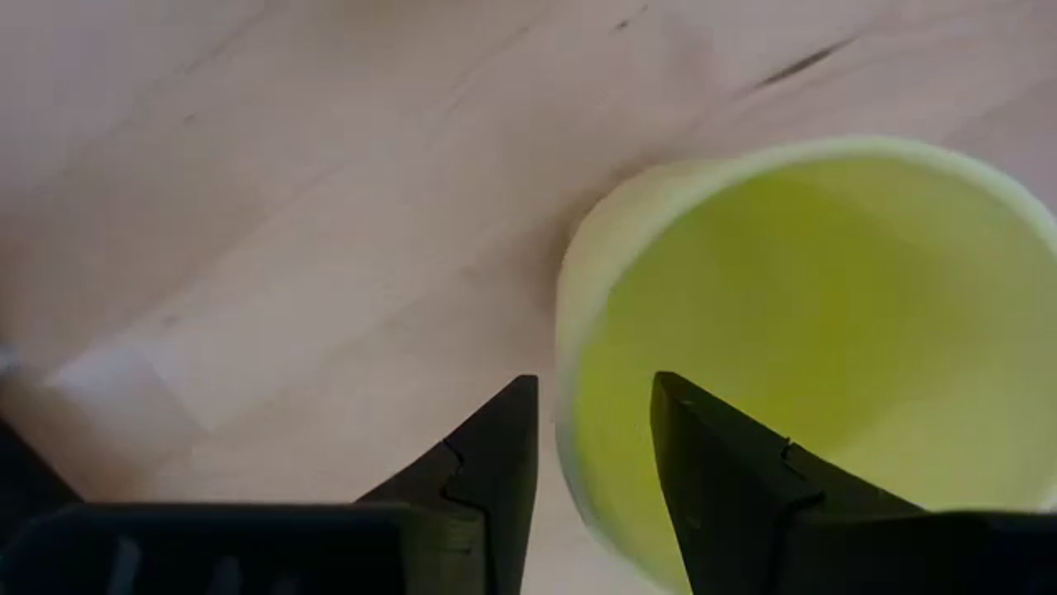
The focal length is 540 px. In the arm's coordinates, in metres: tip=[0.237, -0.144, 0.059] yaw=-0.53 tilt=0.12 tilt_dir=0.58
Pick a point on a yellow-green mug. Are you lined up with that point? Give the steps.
Yellow-green mug: pixel (810, 331)
Where the gripper would land: (554, 316)
Gap right in the image ≈ 0.074 m
Gap up in the image ≈ 0.000 m
Image right, in the arm's axes = (cos(yaw), sin(yaw)) = (cos(-0.53), sin(-0.53)) = (0.863, -0.506)
Image up, in the arm's axes = (-sin(yaw), cos(yaw)) = (0.506, 0.863)
Move = gap right × image right + gap up × image up = 0.074 × (0.863, -0.506) + 0.000 × (0.506, 0.863) = (0.064, -0.037) m
Target = tip + move = (0.237, -0.144) + (0.064, -0.037) = (0.301, -0.181) m
Distance to move = √(0.064² + (-0.037)²) = 0.074 m
Lined up (within 0.02 m)? 0.074 ≥ 0.02, so no
